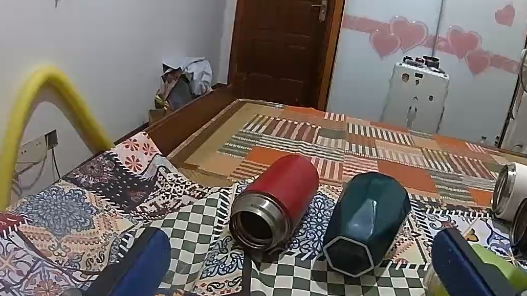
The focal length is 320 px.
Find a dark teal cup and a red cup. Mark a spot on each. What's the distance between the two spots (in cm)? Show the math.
Dark teal cup: pixel (368, 223), depth ≈ 24.3 cm
Red cup: pixel (276, 207), depth ≈ 25.8 cm
Offset in the image plane ≈ 7.5 cm
Depth offset = 25.8 - 24.3 = 1.5 cm
Straight-line distance = √(offset in the image plane² + depth offset²) = √(7.5² + 1.5²) = 7.6 cm
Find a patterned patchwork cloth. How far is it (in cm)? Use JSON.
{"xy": [61, 220], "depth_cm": 31.1}
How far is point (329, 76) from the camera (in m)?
2.167
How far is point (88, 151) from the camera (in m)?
1.193
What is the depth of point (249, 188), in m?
0.273
